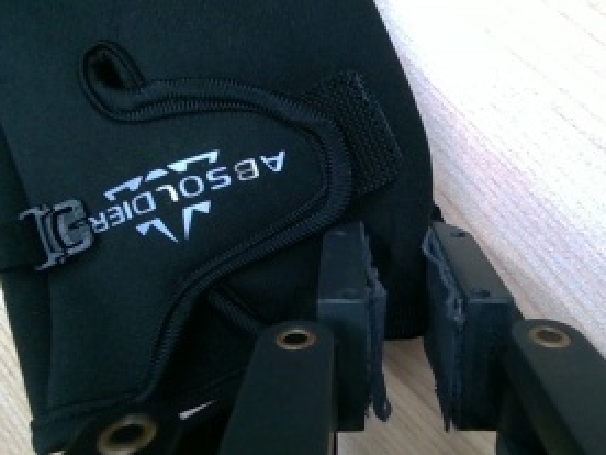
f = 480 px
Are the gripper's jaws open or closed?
The jaws are open, with a gap between them.

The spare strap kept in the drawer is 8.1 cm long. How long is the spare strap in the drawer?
The spare strap is 8.1 cm long.

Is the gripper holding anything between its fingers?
No, nothing is gripped

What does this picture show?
A black fabric item with white lettering, which looks like a glove, lies on a pale wood-grain surface with a dark robot gripper in front of it.

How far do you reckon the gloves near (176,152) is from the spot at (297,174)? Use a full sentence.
The gloves near (176,152) and the spot at (297,174) are 0.022 m apart.

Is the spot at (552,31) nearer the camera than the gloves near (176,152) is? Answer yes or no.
no

